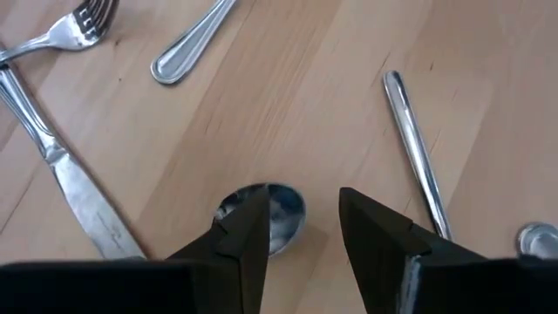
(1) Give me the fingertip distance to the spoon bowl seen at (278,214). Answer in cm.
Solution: roughly 3.0 cm
